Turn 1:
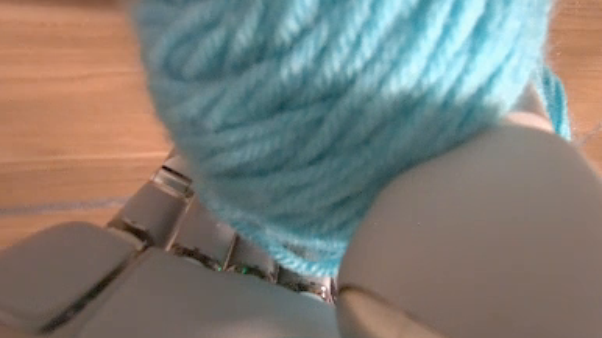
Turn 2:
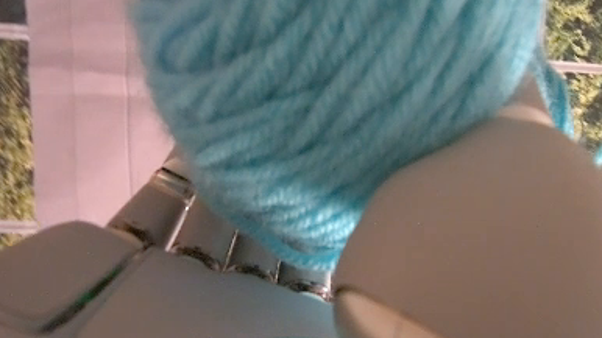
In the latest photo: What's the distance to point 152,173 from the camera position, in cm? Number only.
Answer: 40.4
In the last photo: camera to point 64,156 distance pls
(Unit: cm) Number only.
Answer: 39.1
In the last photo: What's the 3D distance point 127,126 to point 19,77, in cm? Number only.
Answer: 12.1
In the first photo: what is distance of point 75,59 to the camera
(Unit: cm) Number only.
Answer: 33.3
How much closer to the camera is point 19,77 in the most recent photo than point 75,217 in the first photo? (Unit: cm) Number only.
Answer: 10.1
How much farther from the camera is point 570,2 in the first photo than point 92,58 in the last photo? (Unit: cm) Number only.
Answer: 6.3
